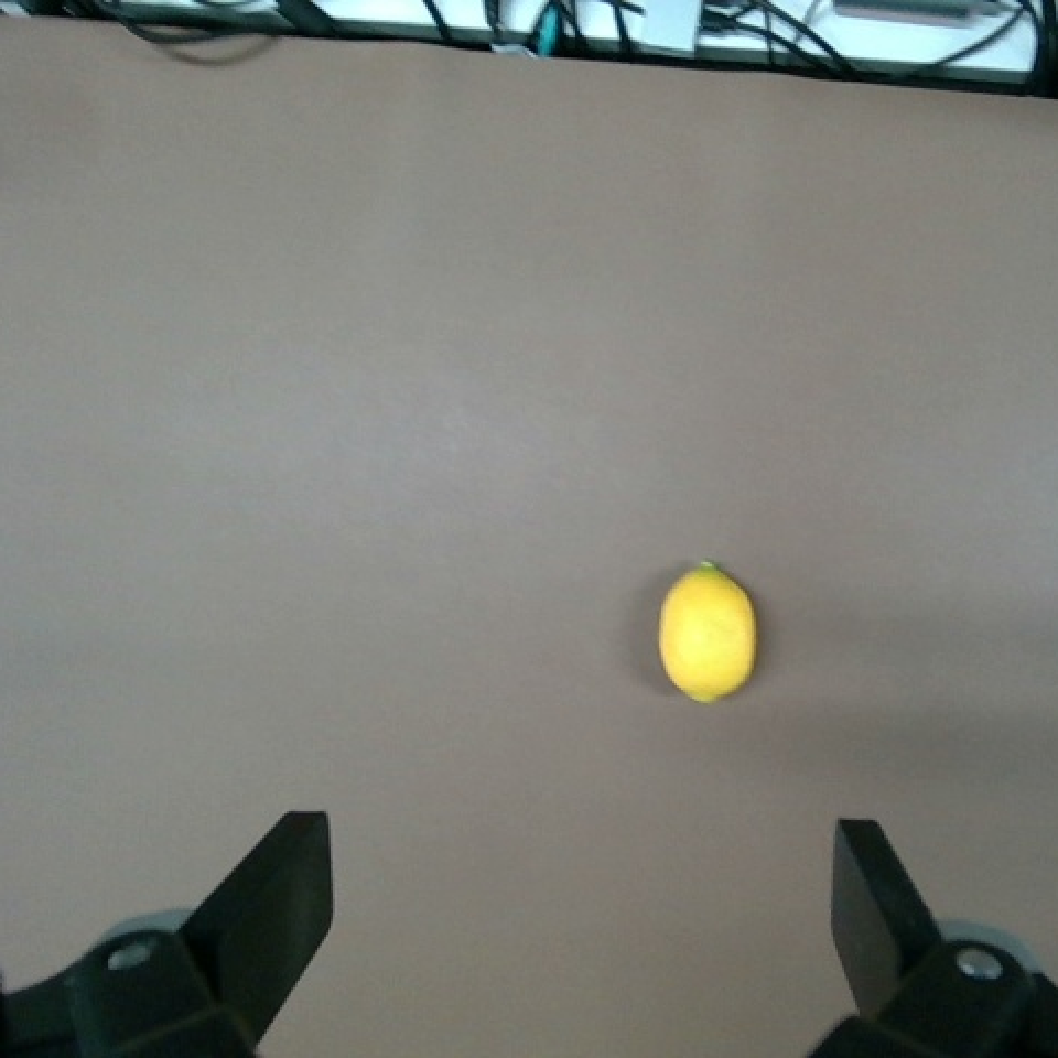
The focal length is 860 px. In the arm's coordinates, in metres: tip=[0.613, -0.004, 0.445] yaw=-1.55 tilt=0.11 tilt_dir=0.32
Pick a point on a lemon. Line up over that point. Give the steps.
Lemon: pixel (706, 616)
Where the gripper would land: (645, 638)
Gap right in the picture ≈ 0.041 m
Gap up in the picture ≈ 0.019 m
Picture right, in the arm's axes = (cos(yaw), sin(yaw)) = (cos(-1.55), sin(-1.55)) = (0.021, -1.000)
Picture up, in the arm's axes = (-sin(yaw), cos(yaw)) = (1.000, 0.021)
Move = gap right × picture right + gap up × picture up = 0.041 × (0.021, -1.000) + 0.019 × (1.000, 0.021) = (0.020, -0.041) m
New position = tip + move = (0.613, -0.004) + (0.020, -0.041) = (0.633, -0.045) m
Length of the move = √(0.020² + (-0.041)²) = 0.046 m
Lined up to begin with (within 0.02 m)? 0.046 ≥ 0.02, so no
